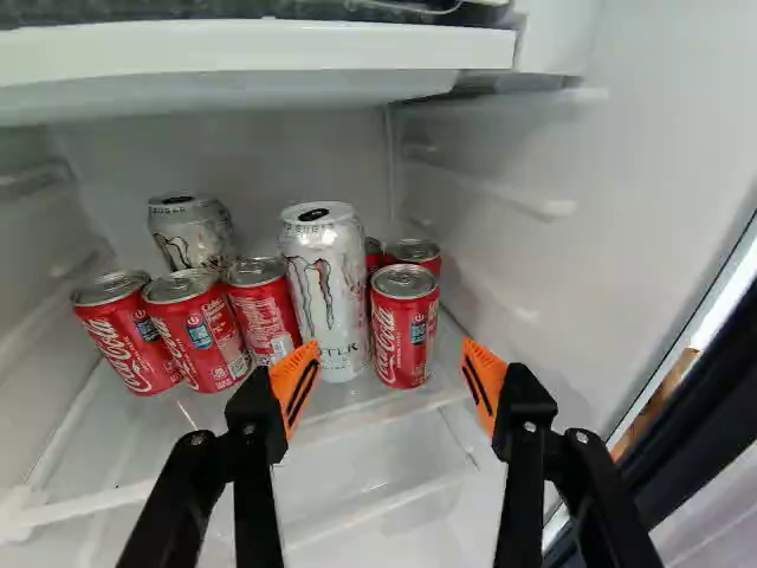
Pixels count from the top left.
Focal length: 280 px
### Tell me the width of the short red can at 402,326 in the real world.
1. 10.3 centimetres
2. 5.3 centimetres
2. 5.3 centimetres

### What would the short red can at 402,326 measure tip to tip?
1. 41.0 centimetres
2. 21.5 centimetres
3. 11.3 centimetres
3. 11.3 centimetres

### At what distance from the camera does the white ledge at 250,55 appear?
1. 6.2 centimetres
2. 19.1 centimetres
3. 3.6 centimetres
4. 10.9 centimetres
4. 10.9 centimetres

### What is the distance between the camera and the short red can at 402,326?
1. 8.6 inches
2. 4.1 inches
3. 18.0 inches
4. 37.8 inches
1. 8.6 inches

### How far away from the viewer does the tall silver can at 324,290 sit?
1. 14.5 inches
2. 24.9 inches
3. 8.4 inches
3. 8.4 inches

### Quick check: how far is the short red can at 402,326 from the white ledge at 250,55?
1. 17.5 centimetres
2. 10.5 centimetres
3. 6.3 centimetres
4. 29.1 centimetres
1. 17.5 centimetres

